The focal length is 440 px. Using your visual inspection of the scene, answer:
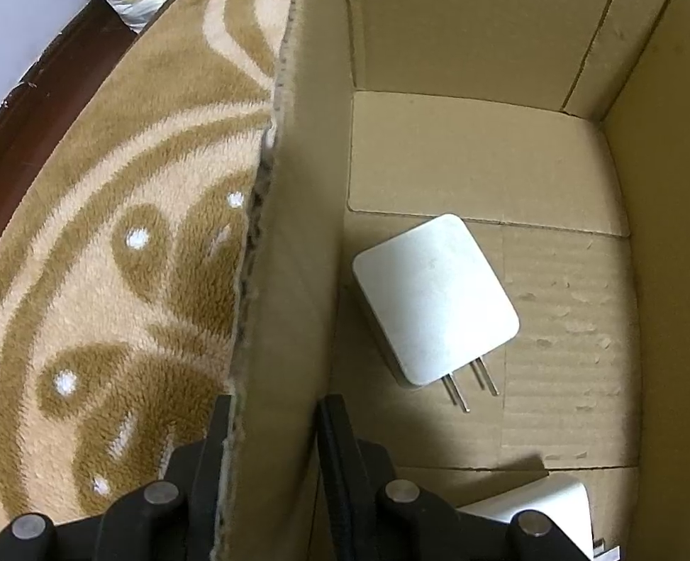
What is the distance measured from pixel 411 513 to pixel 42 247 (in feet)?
0.722

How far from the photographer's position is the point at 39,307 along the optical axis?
179 mm

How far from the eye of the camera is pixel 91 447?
156 mm

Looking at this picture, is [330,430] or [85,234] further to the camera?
[85,234]

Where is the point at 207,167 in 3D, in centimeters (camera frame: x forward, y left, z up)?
(20.7, 6.8, 5.8)

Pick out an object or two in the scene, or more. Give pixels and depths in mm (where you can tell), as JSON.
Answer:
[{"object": "white plug adapter", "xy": [436, 308], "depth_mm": 143}, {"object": "open cardboard box", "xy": [276, 289]}]

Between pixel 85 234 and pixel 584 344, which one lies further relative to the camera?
pixel 85 234

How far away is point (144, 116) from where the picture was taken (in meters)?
0.224

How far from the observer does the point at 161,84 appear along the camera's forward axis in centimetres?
23.5

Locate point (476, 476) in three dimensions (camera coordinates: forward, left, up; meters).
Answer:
(0.143, -0.050, -0.070)

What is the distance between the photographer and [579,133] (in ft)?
0.628

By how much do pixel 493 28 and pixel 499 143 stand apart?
2.12 inches

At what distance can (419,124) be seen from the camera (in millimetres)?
190

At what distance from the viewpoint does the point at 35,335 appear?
17.4cm

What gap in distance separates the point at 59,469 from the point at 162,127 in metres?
0.187

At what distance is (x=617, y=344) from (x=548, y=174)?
8.1cm

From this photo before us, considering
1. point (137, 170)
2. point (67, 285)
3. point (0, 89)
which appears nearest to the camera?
point (67, 285)

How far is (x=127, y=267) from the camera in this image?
0.187 m
